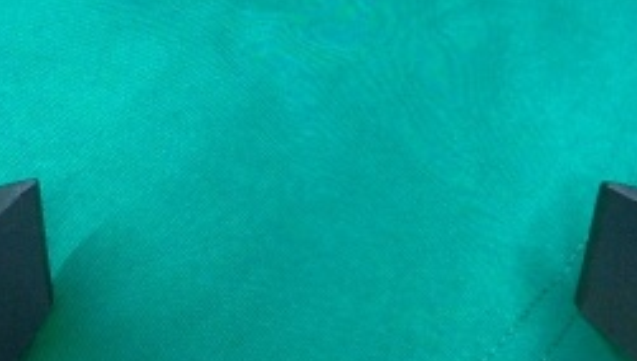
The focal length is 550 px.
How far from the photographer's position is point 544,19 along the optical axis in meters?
0.118

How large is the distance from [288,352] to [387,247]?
23 mm

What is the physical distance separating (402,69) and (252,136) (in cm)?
3.2

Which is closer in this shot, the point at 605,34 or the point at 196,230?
the point at 196,230

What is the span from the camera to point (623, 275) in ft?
0.266

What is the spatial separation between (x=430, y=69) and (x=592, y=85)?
0.107 ft

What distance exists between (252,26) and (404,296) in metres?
0.058

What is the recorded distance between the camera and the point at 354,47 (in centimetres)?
10.8

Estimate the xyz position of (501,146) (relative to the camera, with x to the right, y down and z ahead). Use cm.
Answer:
(3.3, -0.6, 10.3)

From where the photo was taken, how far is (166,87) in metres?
0.100

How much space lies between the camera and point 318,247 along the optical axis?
0.297 ft

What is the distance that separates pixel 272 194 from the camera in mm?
94

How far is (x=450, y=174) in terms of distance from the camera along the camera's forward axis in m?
0.099

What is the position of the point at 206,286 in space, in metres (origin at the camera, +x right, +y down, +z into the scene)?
(-0.018, 0.016, 0.085)

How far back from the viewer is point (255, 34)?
107 mm

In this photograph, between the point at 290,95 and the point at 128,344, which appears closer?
the point at 128,344

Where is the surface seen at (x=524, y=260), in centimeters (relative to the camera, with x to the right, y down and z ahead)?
(3.3, 1.3, 9.4)

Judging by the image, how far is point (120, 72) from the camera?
0.101 meters

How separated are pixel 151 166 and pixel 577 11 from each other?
3.70 inches

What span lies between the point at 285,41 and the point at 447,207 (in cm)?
4.4

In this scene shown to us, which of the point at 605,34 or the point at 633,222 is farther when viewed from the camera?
the point at 605,34
